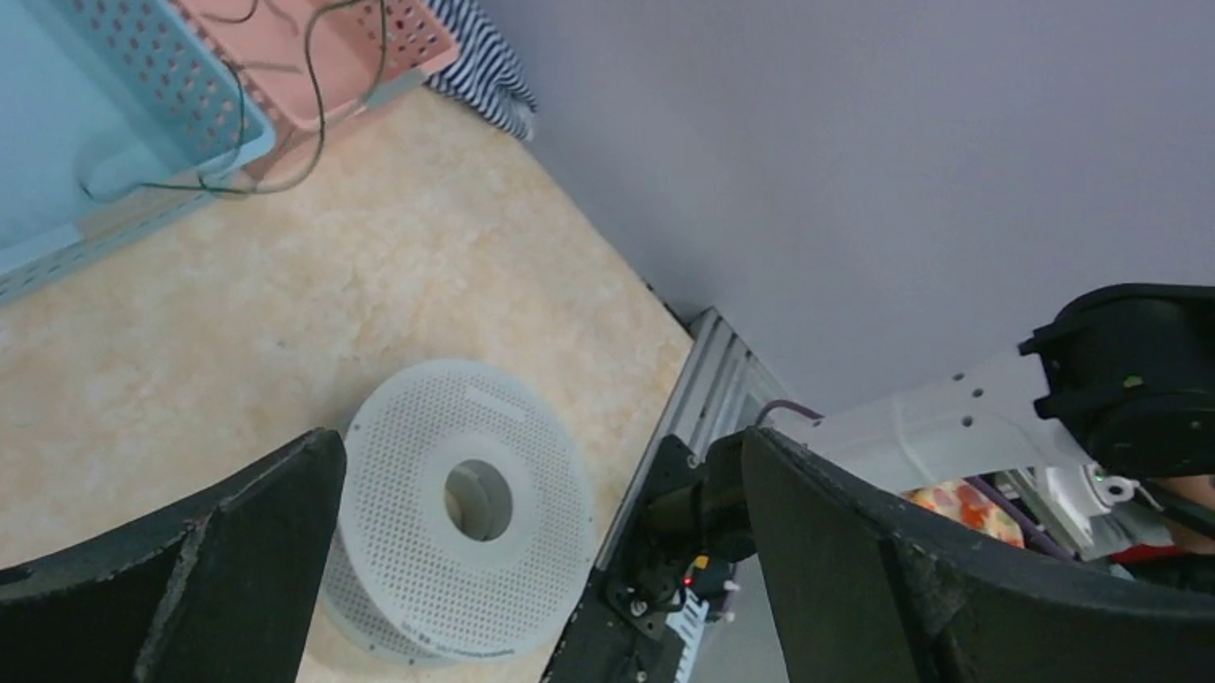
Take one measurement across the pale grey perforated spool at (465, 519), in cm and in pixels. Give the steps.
True size ≈ 19.5 cm
Edges: (444, 657), (490, 368)
Size in the image = sqrt((490 - 444)^2 + (657 - 368)^2) = 293 px
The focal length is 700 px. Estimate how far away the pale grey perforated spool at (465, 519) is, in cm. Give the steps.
Depth = focal length * true size / size in the image = 700 * 19.5 / 293 = 46.6 cm
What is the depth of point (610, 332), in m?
0.722
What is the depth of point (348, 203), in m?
0.574
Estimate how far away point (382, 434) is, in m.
0.435
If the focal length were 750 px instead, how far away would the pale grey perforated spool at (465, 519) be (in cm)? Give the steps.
Depth = focal length * true size / size in the image = 750 * 19.5 / 293 = 49.9 cm
